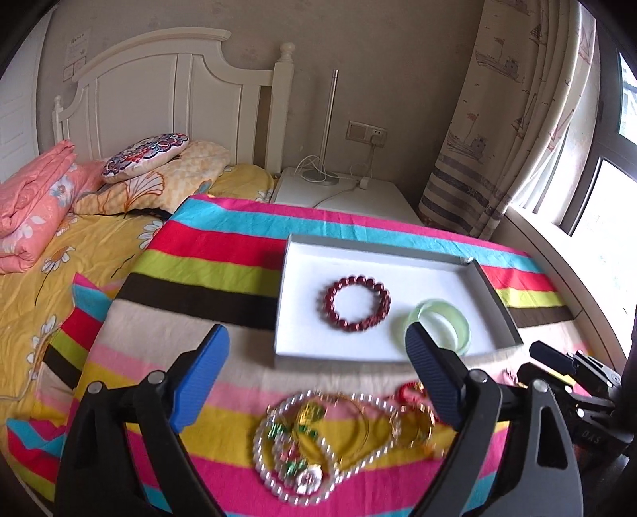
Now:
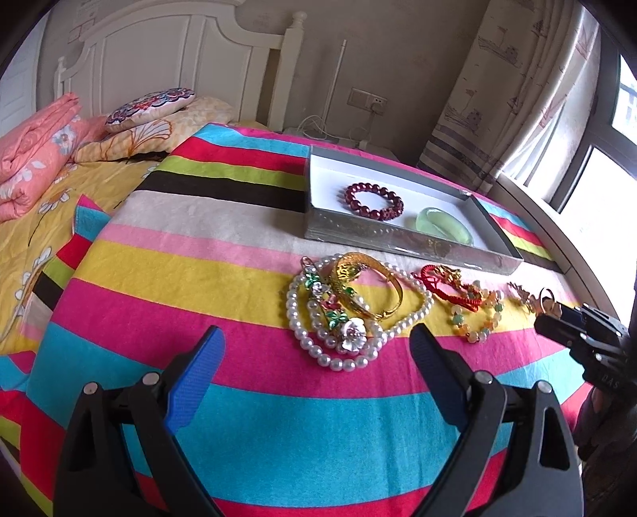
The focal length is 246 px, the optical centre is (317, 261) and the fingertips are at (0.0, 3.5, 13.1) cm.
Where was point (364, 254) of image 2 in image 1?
[333, 388]
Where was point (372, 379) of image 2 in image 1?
[327, 509]
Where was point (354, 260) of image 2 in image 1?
[321, 398]
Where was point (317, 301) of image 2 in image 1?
[279, 449]
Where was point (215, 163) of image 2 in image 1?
[192, 260]
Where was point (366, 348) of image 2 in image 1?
[321, 488]
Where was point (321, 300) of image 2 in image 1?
[282, 450]
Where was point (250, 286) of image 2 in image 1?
[222, 429]
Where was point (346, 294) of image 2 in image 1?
[309, 438]
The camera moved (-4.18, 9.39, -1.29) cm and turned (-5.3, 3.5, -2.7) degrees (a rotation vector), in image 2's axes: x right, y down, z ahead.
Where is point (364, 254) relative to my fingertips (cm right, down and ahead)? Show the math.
Same point in image 1: (333, 388)
Lens distortion: too large to triangulate
Estimated depth ≈ 20.3 cm
Right of the camera = (x - centre x) · depth / focal length = (364 - 317) · 20.3 / 246 = 3.9 cm
Down from the camera = (y - centre y) · depth / focal length = (254 - 261) · 20.3 / 246 = -0.6 cm
Offset = (right, down, depth) - fingertips = (3.9, -0.6, 20.3) - (0.0, 3.5, 13.1) = (3.9, -4.1, 7.2) cm
Between the fingers? no
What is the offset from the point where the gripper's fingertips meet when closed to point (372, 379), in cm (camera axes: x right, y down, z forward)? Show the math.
Same point in image 1: (327, 509)
Lens distortion: too large to triangulate
Estimated depth ≈ 13.6 cm
Right of the camera ≈ 3.4 cm
Down from the camera ≈ 7.2 cm
Offset = (right, down, depth) - fingertips = (3.4, 7.2, 13.6) - (0.0, 3.5, 13.1) = (3.4, 3.7, 0.5) cm
Between the fingers? no
